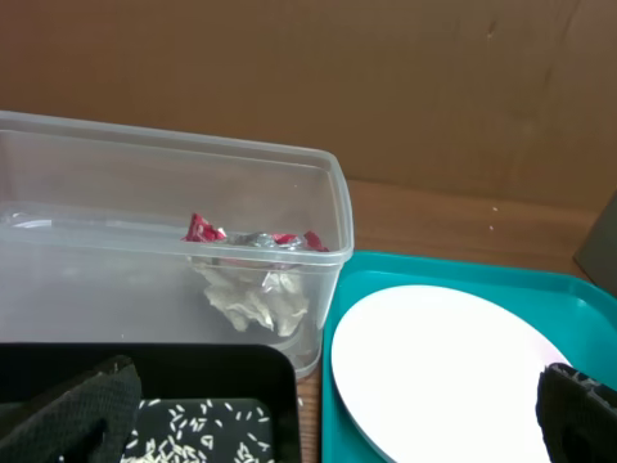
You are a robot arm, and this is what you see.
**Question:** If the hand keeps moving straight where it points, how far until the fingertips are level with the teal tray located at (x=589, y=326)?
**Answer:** 25.4 cm

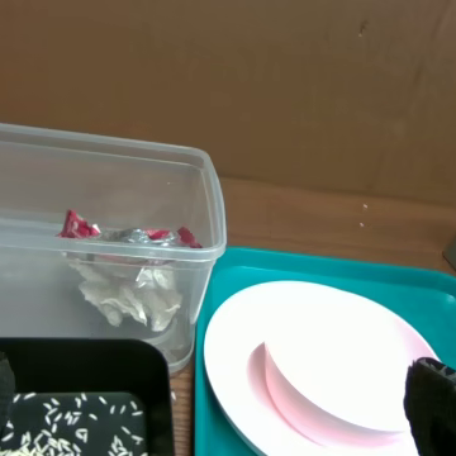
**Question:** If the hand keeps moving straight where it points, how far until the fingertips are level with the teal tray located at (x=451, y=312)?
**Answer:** 26.7 cm

